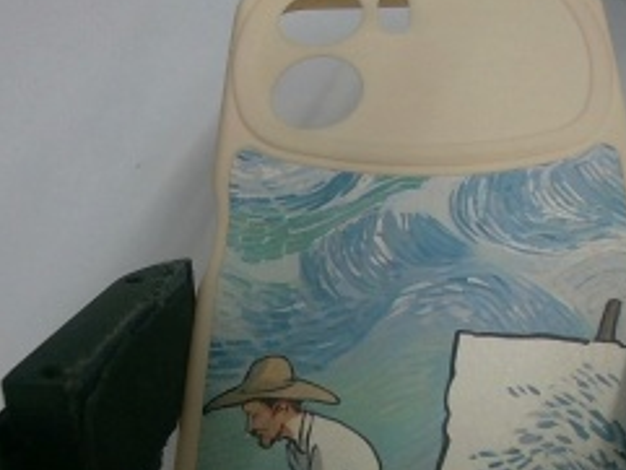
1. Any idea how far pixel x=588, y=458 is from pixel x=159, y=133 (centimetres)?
Approx. 16.1 cm.
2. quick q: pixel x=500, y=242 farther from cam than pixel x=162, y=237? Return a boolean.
False
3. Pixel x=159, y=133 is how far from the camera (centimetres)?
Approx. 19.1 cm.
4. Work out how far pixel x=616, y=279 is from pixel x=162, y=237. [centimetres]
Approx. 13.0 cm.
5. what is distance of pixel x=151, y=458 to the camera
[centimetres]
Approx. 7.8 cm.
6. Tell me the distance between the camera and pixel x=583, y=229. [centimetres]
Approx. 8.3 cm.
